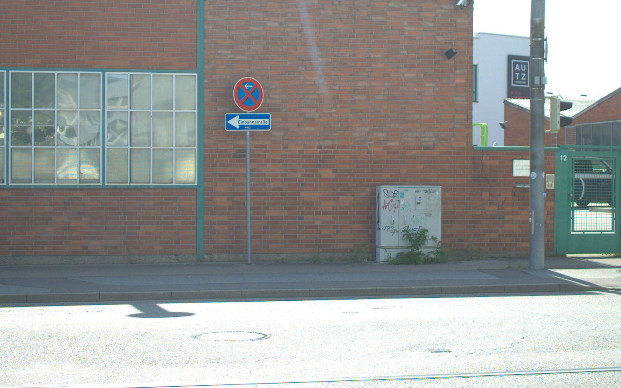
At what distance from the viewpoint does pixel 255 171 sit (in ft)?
64.6

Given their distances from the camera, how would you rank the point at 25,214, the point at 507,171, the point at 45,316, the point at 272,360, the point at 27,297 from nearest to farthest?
the point at 272,360, the point at 45,316, the point at 27,297, the point at 25,214, the point at 507,171

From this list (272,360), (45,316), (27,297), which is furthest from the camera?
(27,297)

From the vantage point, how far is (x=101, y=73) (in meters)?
19.2

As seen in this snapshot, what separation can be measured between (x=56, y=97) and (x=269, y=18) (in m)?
3.97

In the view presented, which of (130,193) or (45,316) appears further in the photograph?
(130,193)

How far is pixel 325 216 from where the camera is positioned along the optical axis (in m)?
19.9

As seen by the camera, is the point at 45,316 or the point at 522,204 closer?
the point at 45,316

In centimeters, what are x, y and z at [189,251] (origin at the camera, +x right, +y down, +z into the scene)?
(-210, 108, 1951)

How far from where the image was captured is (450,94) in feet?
66.4

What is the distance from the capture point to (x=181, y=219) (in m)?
19.5

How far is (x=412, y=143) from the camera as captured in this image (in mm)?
20152

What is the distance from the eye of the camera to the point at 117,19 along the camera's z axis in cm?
1923

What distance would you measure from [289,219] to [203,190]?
1.62 m

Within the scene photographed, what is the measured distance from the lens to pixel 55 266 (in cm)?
1904

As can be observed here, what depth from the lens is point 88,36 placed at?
19160 mm

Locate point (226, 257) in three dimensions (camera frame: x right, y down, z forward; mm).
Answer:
(-1448, 1189, 19632)

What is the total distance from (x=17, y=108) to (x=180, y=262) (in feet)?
12.6

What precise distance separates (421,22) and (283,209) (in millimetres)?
4217

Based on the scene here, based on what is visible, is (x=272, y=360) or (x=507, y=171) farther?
(x=507, y=171)

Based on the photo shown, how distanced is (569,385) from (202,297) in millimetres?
8408

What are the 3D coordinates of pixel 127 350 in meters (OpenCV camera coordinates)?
(-1.67, 1.48, 10.27)

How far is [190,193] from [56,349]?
9285mm
